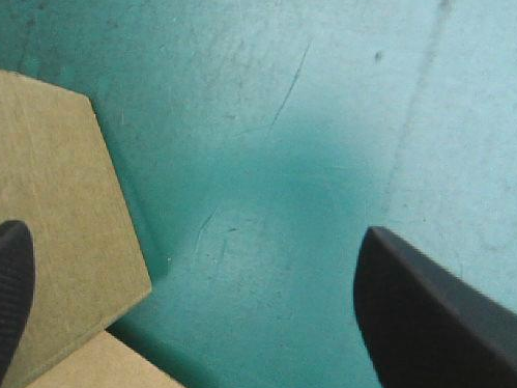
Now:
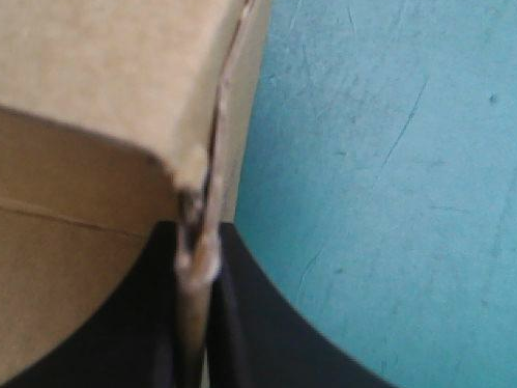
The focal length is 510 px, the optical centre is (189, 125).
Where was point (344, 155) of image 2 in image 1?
[233, 119]
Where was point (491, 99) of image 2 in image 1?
[376, 56]
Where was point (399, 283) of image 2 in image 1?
[291, 245]
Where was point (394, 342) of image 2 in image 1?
[288, 304]
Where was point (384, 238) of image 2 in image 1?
[275, 200]
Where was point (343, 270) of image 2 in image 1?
[236, 233]
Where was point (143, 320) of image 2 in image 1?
on the gripper
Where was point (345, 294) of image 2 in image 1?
[239, 256]
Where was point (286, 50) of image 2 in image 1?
[175, 19]
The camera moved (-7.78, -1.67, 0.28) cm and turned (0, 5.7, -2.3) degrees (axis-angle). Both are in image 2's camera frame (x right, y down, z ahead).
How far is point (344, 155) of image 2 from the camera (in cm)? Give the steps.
In image 1: (233, 119)
Lens distortion: small
Without the rotation = (233, 119) rotated by (0, -5.7, 2.3) degrees = (182, 120)
Parallax in x = 182 − 344 = -162 px
Pixels from centre = 182 − 189 = -7 px
Depth = (focal length × move right − pixels from centre × move ahead) / parallax = (510 × (-7.78) − (-7) × 0.28) / (-162) = (-3967.8 − (-1.96)) / (-162) = -3965.84 / (-162) = 24.5 cm
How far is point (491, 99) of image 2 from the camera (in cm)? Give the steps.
In image 1: (376, 56)
Lens distortion: small
Without the rotation = (376, 56) rotated by (0, -5.7, 2.3) degrees = (323, 64)
Parallax in x = 323 − 491 = -168 px
Pixels from centre = 323 − 189 = 134 px
Depth = (focal length × move right − pixels from centre × move ahead) / parallax = (510 × (-7.78) − 134 × 0.28) / (-168) = (-3967.8 − 37.52) / (-168) = -4005.32 / (-168) = 23.8 cm
